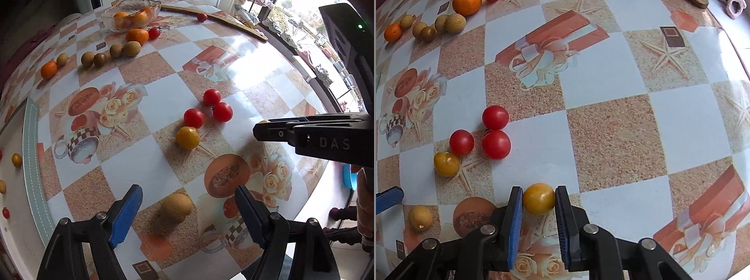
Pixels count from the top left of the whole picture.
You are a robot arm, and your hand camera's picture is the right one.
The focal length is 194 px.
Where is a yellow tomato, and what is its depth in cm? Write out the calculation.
Location: (539, 198)
Edges: (538, 182), (538, 215)
Span in the image = 215 − 182 = 33 px
Physical span ≈ 2.1 cm
Depth = focal length × physical span / span in the image = 194 × 2.1 / 33 = 12.3 cm
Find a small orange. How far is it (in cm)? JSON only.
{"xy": [393, 32], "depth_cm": 22.2}
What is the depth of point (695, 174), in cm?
10.5
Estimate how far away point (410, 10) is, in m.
0.259
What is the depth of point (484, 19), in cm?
18.4
